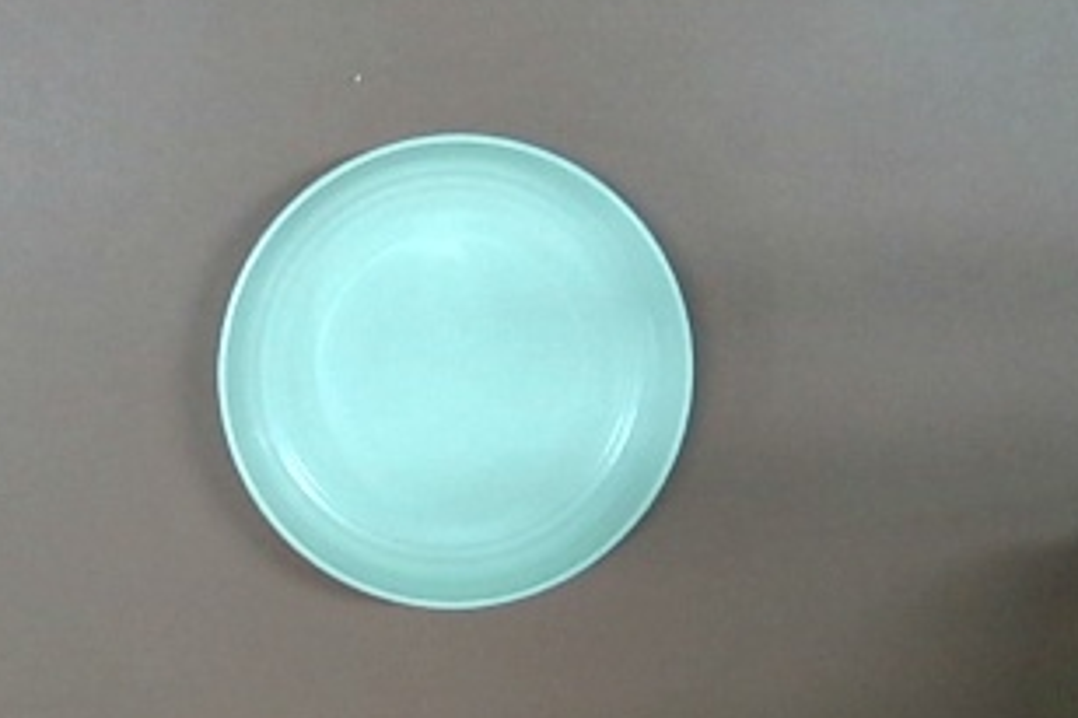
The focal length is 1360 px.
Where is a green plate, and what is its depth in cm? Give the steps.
Pixel: (456, 348)
Edges: (222, 373), (691, 373)
Size in the image = 691 - 222 = 469 px
Physical size ≈ 18.4 cm
Distance from the camera = focal length × physical size / size in the image = 1360 × 18.4 / 469 = 53.4 cm
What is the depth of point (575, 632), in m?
0.57
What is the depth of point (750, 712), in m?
0.58
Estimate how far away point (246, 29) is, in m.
0.53
